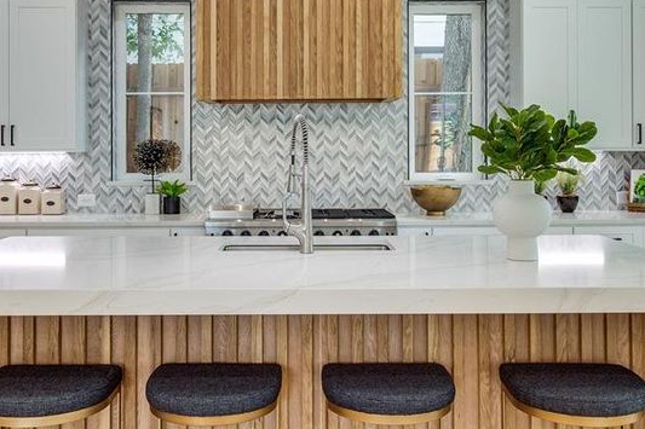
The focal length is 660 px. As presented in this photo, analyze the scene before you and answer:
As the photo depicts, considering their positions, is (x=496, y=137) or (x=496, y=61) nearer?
(x=496, y=137)

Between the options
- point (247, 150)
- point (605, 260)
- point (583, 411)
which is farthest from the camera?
point (247, 150)

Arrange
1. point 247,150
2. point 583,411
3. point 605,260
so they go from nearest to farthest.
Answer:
1. point 583,411
2. point 605,260
3. point 247,150

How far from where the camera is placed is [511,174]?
86.7 inches

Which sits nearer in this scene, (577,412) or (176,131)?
(577,412)

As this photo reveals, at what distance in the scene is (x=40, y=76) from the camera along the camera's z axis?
408 centimetres

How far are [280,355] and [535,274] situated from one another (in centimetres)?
82

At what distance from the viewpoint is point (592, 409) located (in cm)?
184

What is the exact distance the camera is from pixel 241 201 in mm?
4548

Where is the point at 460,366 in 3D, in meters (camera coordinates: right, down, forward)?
(0.43, 0.48, 2.16)

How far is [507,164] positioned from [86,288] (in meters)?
1.33

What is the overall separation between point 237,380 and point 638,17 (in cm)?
373

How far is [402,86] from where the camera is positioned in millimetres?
4152

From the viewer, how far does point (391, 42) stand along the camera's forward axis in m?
4.05

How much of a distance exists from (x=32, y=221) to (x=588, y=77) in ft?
11.9

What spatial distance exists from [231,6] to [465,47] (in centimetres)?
172

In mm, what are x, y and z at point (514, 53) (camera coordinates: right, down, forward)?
(1304, -1097, 4452)

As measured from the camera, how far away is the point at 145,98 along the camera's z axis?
455 cm

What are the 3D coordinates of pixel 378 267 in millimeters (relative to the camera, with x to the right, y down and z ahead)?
(171, 162, 2081)

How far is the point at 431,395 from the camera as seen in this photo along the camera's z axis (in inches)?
73.2

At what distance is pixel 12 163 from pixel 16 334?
2.67m

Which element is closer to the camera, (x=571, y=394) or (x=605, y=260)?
(x=571, y=394)

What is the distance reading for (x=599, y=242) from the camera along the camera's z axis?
104 inches
